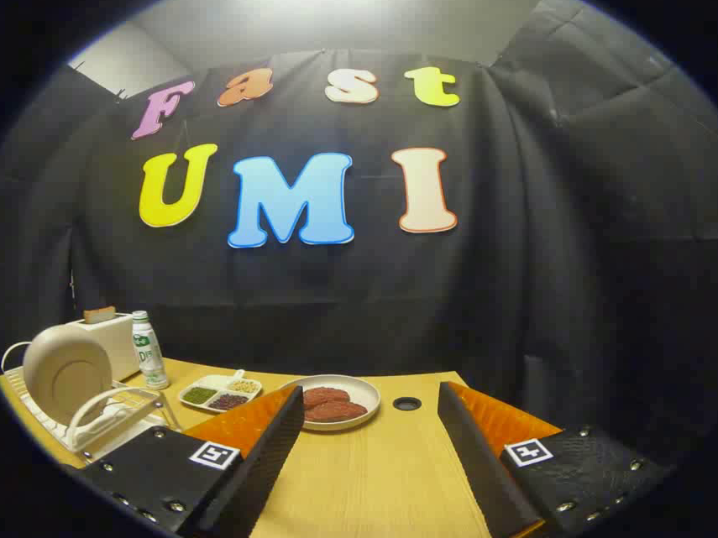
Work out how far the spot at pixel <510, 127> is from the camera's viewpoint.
about 68.9 centimeters
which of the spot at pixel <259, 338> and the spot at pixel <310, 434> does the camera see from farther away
the spot at pixel <259, 338>
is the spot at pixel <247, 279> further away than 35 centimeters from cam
yes
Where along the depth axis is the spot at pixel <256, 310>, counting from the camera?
about 70.0 centimeters
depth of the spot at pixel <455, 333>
about 71.2 centimeters
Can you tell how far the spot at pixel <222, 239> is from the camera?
about 70.1 centimeters
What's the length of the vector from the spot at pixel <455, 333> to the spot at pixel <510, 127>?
about 77.6 centimeters
